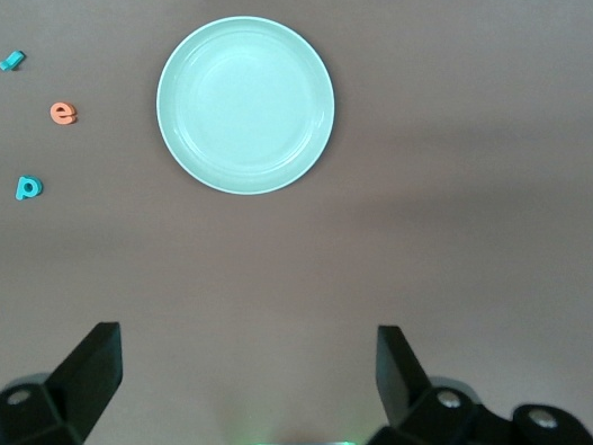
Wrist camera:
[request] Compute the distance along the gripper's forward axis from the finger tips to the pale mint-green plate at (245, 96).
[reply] 35.5 centimetres
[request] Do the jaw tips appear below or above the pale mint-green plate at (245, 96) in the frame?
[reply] below
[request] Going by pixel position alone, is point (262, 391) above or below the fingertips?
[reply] below
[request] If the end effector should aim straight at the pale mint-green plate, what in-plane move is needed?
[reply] 2.7 centimetres to the left, 11.2 centimetres up
